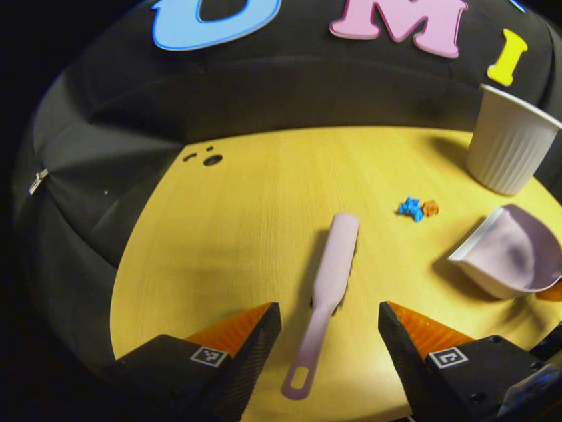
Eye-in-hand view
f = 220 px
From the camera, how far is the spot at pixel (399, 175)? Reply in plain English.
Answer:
Looking through the camera, the spot at pixel (399, 175) is about 40.3 cm away.
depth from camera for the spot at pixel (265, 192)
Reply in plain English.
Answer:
The depth of the spot at pixel (265, 192) is 42.4 cm.
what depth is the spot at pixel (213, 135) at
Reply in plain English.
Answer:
The camera sees the spot at pixel (213, 135) at a depth of 51.4 cm.
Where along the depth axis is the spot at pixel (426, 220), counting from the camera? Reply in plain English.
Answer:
Relative to the camera, the spot at pixel (426, 220) sits at a depth of 31.3 cm.
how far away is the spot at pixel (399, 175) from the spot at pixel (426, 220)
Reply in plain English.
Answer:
The 3D distance between the spot at pixel (426, 220) and the spot at pixel (399, 175) comes to 14.1 cm.
